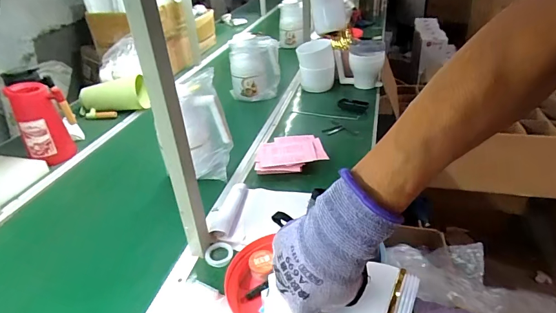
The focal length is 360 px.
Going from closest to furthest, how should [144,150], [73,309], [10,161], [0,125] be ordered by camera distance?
1. [73,309]
2. [10,161]
3. [144,150]
4. [0,125]

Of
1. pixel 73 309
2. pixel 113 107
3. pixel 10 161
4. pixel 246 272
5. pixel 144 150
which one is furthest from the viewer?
pixel 113 107

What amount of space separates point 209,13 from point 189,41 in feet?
1.315

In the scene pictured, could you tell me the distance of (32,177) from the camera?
3.511 feet

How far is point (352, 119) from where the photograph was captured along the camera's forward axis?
1.268 metres

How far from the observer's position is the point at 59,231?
3.409ft

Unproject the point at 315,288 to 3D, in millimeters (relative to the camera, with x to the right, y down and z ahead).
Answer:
(29, 104, 288)

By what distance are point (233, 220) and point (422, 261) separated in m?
0.594

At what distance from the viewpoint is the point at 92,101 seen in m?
1.431

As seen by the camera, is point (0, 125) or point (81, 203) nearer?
point (81, 203)

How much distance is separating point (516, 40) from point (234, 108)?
4.281 ft

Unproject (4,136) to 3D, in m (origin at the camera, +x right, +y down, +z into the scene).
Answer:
(-1.807, -0.134, 2.381)

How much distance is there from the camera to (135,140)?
4.291ft

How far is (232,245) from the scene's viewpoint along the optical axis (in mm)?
777

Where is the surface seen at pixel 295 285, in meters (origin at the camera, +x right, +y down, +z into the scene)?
(0.014, 0.105, 0.298)

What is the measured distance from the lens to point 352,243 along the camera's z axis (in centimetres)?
26.7

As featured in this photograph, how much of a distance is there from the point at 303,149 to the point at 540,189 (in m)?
0.982

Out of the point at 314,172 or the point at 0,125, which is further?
the point at 0,125

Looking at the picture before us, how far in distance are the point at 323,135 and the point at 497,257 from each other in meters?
1.055

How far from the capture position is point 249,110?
1503mm

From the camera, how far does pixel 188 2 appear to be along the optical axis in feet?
6.154

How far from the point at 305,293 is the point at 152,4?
1.472ft

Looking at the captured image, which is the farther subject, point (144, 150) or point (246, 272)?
point (144, 150)
